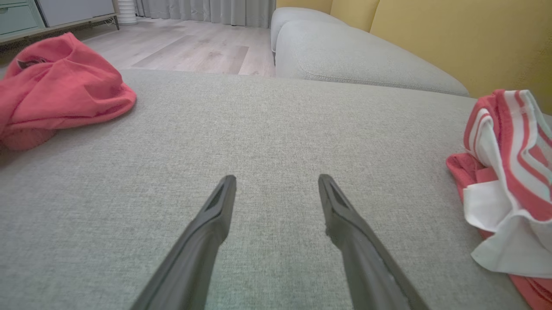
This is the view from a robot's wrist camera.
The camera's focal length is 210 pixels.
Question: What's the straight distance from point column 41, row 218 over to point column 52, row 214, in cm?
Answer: 0.7cm

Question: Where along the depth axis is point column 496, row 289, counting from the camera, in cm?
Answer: 13.0cm

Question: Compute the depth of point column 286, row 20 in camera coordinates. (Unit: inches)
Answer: 57.5in

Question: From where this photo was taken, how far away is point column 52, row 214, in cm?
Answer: 13.8cm

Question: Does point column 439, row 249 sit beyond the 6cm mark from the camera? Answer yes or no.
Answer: yes

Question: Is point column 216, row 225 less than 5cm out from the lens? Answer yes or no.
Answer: no

